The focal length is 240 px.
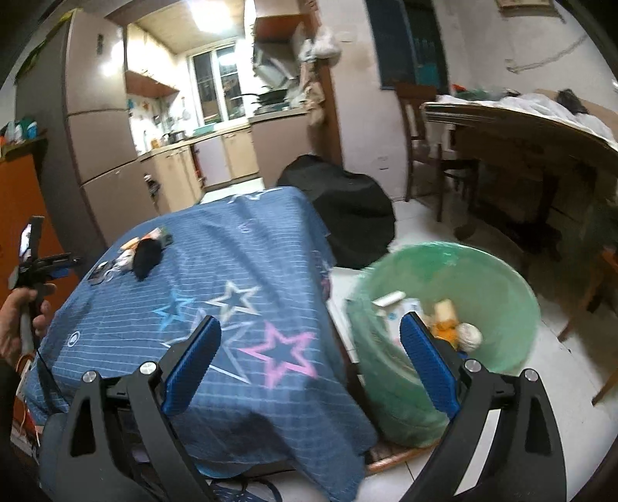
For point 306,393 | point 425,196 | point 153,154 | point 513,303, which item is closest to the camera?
point 306,393

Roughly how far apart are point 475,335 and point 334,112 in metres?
1.492

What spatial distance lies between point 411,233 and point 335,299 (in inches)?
26.82

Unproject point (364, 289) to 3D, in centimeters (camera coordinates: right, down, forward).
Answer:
(7.0, 4.5, 31.3)

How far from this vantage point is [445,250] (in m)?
0.340

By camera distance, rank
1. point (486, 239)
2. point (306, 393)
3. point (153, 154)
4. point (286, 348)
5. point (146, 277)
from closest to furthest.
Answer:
1. point (306, 393)
2. point (286, 348)
3. point (146, 277)
4. point (486, 239)
5. point (153, 154)

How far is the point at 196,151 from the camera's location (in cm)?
277.3

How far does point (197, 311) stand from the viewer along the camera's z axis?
25.7cm

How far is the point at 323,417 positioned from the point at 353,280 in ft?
3.007

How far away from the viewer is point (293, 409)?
166mm

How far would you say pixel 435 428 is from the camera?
22.1 cm

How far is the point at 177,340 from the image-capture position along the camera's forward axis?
8.68 inches

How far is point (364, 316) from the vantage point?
0.258 meters

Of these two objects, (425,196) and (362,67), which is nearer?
(362,67)

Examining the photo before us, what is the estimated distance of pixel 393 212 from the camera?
4.726ft

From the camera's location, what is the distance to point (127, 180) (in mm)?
984

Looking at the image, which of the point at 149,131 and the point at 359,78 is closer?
the point at 359,78

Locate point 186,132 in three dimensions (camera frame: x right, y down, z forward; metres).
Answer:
(-1.848, -1.809, 2.763)

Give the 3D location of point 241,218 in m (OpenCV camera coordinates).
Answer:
(-0.148, -0.078, 0.474)

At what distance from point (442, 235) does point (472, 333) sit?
1123mm

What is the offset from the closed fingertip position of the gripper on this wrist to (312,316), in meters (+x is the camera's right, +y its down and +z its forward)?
(-0.002, 0.026, 0.111)

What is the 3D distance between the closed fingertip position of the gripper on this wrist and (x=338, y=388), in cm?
12.3

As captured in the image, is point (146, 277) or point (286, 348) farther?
point (146, 277)

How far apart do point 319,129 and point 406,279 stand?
1537 millimetres

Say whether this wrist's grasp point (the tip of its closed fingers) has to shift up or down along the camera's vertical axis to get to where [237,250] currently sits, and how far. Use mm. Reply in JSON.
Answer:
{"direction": "up", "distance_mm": 45}

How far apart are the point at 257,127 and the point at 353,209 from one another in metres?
0.958

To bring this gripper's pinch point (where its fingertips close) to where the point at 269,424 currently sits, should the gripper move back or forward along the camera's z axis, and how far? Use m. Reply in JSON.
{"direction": "forward", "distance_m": 0.028}
